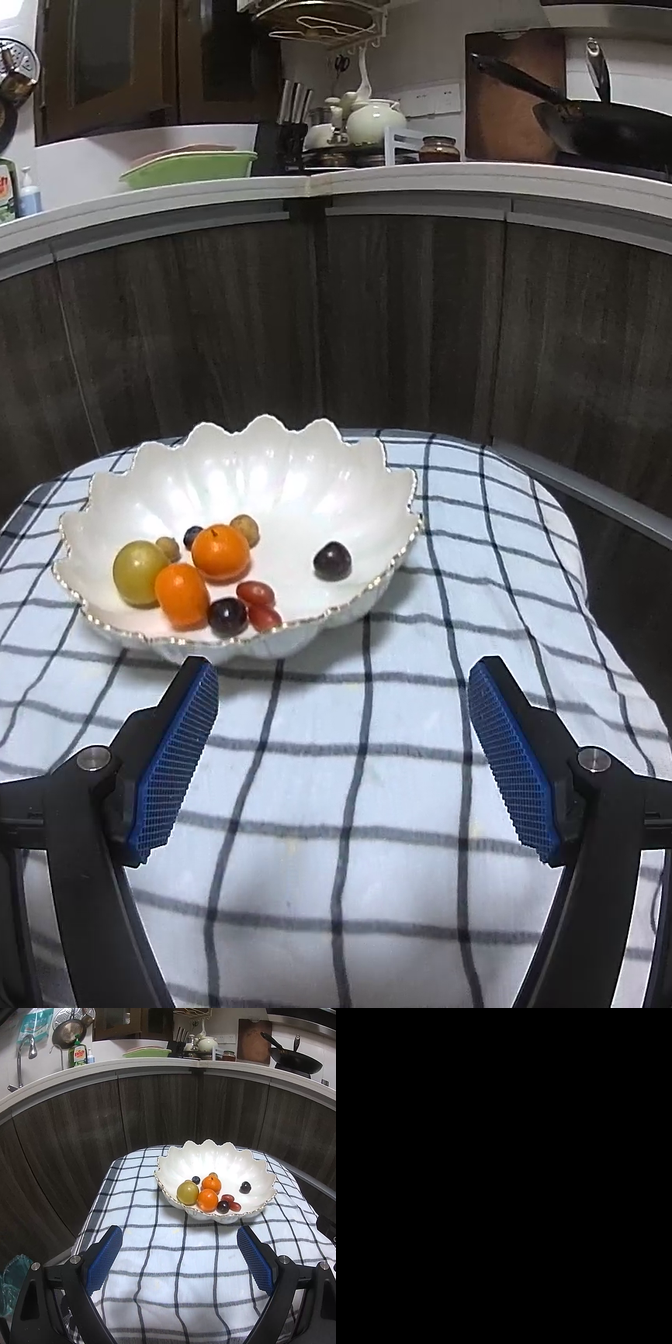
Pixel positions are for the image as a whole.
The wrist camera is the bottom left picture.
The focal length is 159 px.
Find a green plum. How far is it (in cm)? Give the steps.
Pixel: (187, 1193)
Endpoints: (177, 1189), (198, 1196)
Span in pixels = √((198 - 177)² + (1196 - 1189)²) = 22 px
Actual span ≈ 4.5 cm
Depth = focal length × actual span / span in pixels = 159 × 4.5 / 22 = 32.5 cm
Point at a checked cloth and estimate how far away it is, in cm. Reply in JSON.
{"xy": [156, 1266], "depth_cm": 23.7}
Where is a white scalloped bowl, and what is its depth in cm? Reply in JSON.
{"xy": [233, 1163], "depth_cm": 43.6}
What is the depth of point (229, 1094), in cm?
63.2
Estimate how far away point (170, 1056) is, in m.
0.876
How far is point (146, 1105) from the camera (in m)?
0.595
